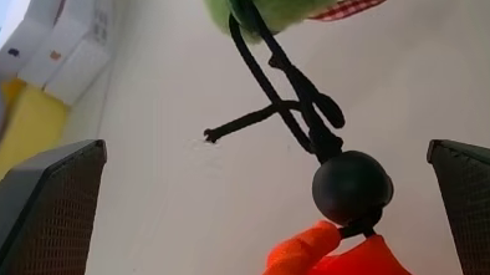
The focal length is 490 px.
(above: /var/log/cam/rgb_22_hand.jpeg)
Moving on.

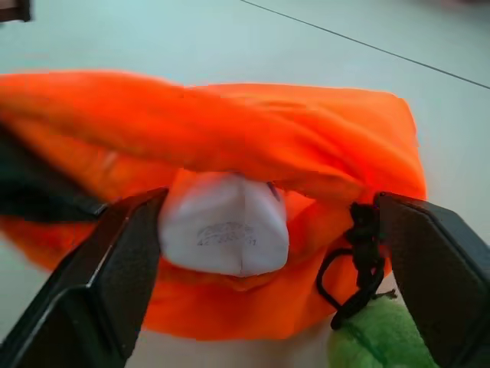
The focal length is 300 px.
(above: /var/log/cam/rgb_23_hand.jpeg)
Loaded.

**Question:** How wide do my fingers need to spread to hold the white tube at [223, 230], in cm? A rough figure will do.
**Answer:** around 4 cm

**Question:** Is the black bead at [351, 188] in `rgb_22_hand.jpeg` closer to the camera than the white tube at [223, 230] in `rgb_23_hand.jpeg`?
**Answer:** no

